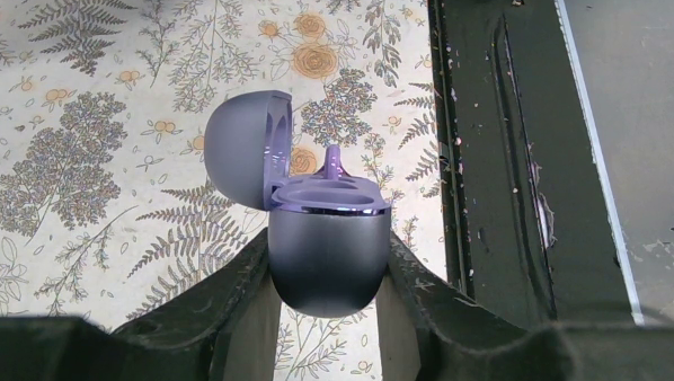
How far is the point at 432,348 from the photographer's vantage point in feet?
0.227

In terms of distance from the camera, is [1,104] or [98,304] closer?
[98,304]

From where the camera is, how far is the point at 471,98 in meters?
0.430

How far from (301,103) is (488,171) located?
16.7 centimetres

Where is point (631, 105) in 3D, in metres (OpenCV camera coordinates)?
(0.271, -0.078, 0.441)

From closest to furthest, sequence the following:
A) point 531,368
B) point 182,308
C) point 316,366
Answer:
1. point 531,368
2. point 182,308
3. point 316,366

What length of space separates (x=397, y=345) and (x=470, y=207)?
0.299m

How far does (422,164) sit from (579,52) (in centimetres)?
20.9

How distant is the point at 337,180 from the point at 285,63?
0.329 meters

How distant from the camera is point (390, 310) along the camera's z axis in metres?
0.114

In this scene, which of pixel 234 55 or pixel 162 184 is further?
pixel 234 55

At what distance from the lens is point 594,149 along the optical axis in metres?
0.417

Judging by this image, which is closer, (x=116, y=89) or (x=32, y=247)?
(x=32, y=247)

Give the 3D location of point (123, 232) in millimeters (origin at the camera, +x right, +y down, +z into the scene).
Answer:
(-156, 31, 354)

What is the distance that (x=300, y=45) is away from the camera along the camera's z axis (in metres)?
0.441

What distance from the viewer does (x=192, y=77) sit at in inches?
16.39

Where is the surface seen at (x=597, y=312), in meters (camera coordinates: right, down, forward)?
(0.192, 0.090, 0.356)

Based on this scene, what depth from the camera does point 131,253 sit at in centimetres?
34.9

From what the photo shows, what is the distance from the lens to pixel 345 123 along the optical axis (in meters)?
0.410

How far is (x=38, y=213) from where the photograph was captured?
0.355m

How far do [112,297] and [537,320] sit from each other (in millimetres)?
301

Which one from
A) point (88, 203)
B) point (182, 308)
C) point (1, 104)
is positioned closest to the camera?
point (182, 308)

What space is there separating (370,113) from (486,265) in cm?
15.7
